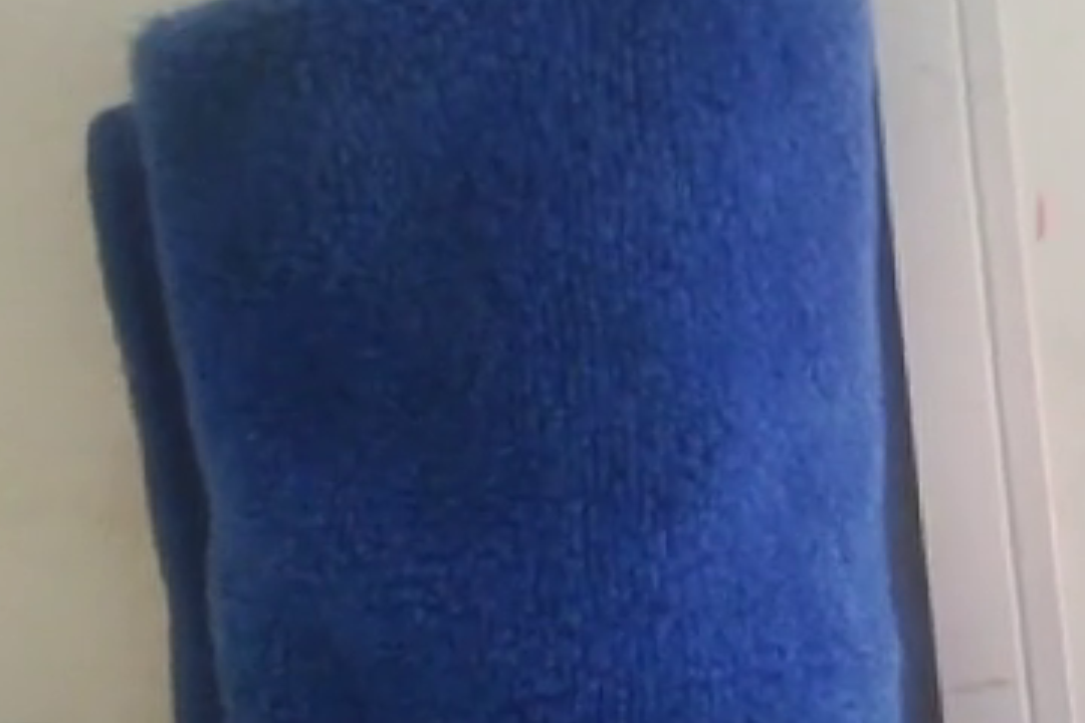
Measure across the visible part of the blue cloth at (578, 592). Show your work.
Actual size ≈ 7.4 cm
Endpoints: (176, 629), (884, 564)
Size in pixels = sqrt((884 - 176)^2 + (629 - 564)^2) = 711 px
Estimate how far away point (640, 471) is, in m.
0.132
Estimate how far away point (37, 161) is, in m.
0.178
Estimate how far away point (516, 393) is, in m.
0.133
